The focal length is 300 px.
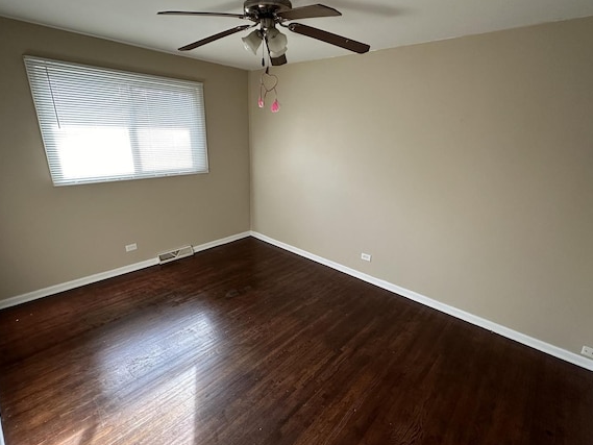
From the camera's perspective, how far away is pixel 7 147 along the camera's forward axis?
258cm

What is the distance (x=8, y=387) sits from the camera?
1.94 m

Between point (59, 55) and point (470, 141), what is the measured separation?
3.65 meters

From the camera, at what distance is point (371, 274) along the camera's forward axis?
11.3ft

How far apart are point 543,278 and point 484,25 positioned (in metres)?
1.96

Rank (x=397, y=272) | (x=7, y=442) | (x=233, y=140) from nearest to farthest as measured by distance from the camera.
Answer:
(x=7, y=442)
(x=397, y=272)
(x=233, y=140)

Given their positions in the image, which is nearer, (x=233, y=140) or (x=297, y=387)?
(x=297, y=387)

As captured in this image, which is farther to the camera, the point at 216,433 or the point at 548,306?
the point at 548,306

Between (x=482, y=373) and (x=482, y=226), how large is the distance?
1176mm

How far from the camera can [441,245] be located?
113 inches

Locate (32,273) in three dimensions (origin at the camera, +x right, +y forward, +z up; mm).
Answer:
(-2549, 2881, -499)

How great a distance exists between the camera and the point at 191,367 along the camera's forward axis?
215 centimetres

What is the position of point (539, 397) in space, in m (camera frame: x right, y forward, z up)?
(1.64, 1.98, -1.19)

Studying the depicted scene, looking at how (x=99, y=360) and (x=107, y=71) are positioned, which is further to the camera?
(x=107, y=71)

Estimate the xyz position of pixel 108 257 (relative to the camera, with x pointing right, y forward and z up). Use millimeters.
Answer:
(-2117, 3368, -407)

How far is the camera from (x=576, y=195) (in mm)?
2116

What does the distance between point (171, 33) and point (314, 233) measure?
102 inches

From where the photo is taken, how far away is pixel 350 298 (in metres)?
3.13

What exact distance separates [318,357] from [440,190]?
1844 mm

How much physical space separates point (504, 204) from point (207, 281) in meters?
2.99

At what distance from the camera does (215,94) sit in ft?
12.8

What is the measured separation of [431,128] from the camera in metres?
2.71

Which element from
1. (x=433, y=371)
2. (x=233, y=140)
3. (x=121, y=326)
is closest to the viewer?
(x=433, y=371)
